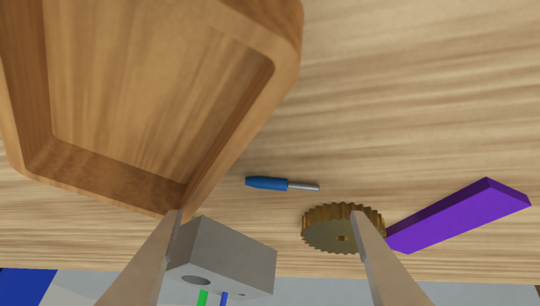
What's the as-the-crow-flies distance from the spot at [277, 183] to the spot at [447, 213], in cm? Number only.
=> 9.7
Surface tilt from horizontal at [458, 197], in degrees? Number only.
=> 90
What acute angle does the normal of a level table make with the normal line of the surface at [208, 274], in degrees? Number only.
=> 2
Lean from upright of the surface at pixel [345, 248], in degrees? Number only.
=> 90
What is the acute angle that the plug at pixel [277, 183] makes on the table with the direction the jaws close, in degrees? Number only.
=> 0
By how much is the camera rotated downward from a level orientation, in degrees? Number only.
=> 39
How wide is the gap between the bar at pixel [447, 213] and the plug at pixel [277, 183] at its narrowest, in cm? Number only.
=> 6.4
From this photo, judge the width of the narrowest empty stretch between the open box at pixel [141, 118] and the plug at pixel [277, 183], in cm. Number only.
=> 2.0
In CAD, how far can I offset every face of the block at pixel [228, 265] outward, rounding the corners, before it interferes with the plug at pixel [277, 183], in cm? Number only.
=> 6.3
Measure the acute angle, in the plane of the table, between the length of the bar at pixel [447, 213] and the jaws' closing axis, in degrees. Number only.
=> 66
